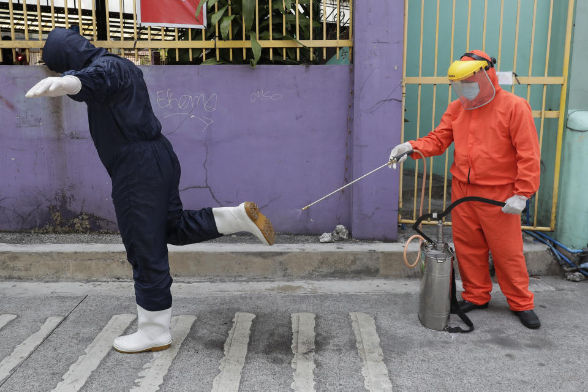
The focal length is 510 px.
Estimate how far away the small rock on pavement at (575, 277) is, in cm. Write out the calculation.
Endpoints: (565, 277), (586, 277)
Real size ≈ 17.5 cm
Size in the image = 586 - 565 = 21 px
Depth = focal length * real size / size in the image = 510 * 17.5 / 21 = 425.0 cm
